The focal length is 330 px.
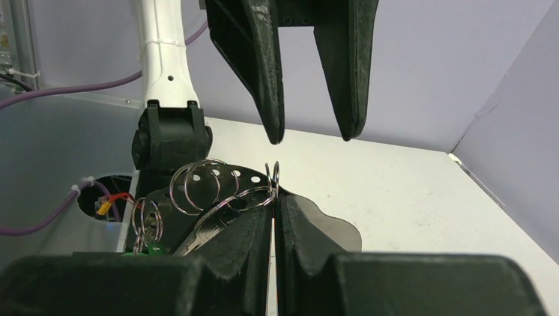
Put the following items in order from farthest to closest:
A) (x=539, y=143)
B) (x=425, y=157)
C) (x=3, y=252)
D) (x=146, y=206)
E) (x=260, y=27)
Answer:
(x=425, y=157), (x=539, y=143), (x=3, y=252), (x=146, y=206), (x=260, y=27)

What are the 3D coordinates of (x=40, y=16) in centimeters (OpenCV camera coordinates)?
(-41.1, -24.5, 55.6)

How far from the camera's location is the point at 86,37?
591mm

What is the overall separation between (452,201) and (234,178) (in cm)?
71.5

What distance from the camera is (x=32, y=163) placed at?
45.9 cm

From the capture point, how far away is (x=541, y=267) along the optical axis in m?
0.609

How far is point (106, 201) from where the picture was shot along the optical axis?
1.381ft

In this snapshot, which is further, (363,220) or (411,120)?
(411,120)

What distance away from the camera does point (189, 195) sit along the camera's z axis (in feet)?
0.456

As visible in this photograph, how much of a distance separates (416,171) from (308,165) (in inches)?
11.78

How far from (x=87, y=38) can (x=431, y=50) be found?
72.2 centimetres

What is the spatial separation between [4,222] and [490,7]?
947mm

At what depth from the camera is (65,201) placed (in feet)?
1.354

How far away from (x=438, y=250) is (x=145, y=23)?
1.877 ft

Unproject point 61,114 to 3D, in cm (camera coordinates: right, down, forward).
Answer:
(-38.5, -7.8, 57.1)

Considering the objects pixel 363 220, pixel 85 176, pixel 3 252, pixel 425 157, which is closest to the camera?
pixel 3 252

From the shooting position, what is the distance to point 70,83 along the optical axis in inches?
24.90

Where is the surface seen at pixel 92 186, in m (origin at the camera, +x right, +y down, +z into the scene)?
(-0.264, 0.041, 0.457)

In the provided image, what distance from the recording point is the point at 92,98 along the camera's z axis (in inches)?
25.18

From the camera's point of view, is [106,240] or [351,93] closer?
[351,93]

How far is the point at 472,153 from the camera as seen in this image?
904mm

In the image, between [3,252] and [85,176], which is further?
[85,176]

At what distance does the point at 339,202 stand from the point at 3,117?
0.578 m
